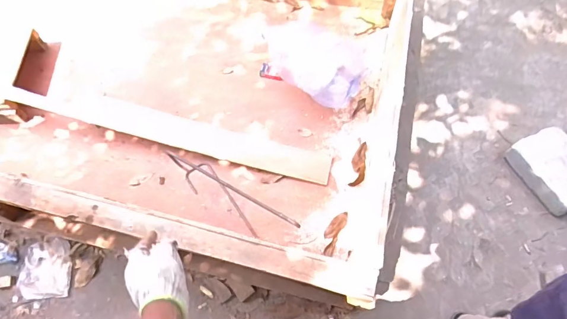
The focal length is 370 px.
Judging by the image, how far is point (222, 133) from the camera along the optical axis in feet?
4.74

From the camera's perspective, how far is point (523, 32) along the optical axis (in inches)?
65.68

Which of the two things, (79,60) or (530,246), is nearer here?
(530,246)

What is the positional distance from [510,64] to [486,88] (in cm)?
16.8

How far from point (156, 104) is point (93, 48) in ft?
1.42

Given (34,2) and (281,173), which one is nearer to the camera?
(281,173)

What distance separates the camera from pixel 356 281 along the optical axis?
0.84 meters

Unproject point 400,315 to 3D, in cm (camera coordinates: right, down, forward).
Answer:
(38.8, 51.8, 122.7)

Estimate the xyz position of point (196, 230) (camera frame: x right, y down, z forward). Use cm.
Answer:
(-21.1, 17.3, 89.9)

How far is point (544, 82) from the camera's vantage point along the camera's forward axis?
1.56 metres

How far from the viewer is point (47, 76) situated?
153.6 centimetres

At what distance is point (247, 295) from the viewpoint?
1242 millimetres

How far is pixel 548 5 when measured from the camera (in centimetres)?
173.4

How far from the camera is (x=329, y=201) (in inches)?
52.27

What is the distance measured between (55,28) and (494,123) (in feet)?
6.32

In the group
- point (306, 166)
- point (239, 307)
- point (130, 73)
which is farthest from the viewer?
point (130, 73)

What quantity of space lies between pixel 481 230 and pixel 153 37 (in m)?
1.53

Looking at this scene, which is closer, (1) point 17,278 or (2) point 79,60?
(1) point 17,278

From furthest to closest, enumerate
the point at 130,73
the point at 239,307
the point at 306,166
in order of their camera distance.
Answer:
the point at 130,73, the point at 306,166, the point at 239,307

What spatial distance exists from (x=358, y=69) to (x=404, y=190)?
48.6 centimetres

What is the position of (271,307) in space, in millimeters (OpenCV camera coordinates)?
(-41, 500, 1253)

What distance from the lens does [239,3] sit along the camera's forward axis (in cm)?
169.5

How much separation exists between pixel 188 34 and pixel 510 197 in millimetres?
1447
